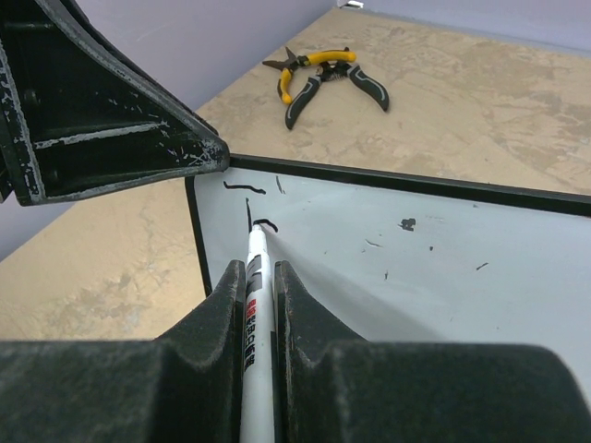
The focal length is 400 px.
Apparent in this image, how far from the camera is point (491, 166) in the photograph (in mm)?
411

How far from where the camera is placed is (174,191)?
502 millimetres

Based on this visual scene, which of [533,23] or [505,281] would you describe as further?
[533,23]

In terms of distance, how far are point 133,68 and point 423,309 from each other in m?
0.16

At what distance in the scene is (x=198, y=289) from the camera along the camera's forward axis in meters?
0.40

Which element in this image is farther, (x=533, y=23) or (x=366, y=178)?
(x=533, y=23)

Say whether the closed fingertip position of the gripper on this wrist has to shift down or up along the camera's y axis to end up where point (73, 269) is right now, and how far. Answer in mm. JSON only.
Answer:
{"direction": "down", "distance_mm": 29}

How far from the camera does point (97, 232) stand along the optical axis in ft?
1.61

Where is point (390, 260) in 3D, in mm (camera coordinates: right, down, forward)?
(40, 17, 174)

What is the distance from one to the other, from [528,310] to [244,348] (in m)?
0.11

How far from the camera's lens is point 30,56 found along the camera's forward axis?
0.438 feet

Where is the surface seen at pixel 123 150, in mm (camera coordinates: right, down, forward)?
(-72, -29, 162)

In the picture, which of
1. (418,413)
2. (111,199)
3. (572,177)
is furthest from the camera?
(111,199)

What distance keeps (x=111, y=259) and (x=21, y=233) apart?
185 mm

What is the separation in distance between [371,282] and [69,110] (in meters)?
0.14

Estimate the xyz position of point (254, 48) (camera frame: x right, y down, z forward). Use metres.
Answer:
(-0.067, -0.279, 0.645)

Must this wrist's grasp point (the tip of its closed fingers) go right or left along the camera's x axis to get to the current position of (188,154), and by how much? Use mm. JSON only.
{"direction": "left", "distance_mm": 34}

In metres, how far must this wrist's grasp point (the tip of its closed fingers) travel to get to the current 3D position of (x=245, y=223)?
0.07

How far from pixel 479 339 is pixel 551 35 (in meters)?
0.51

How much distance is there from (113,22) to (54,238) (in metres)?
0.29

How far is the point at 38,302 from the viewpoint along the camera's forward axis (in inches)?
17.44

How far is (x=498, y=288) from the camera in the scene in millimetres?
157

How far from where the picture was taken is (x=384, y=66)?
1.813 ft

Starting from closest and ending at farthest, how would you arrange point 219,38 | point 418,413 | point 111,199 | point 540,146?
point 418,413, point 540,146, point 111,199, point 219,38

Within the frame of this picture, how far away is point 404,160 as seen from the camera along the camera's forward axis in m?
0.44

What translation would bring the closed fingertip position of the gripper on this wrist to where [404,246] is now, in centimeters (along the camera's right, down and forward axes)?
(5.7, -1.8, 2.1)

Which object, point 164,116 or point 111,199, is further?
point 111,199
